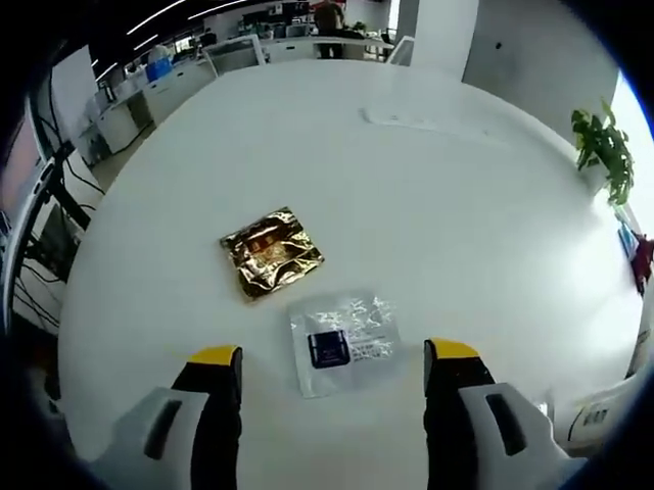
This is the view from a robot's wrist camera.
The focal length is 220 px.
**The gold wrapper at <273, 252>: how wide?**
I'd put it at 5.9 cm.

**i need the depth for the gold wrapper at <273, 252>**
15.6 cm, roughly.

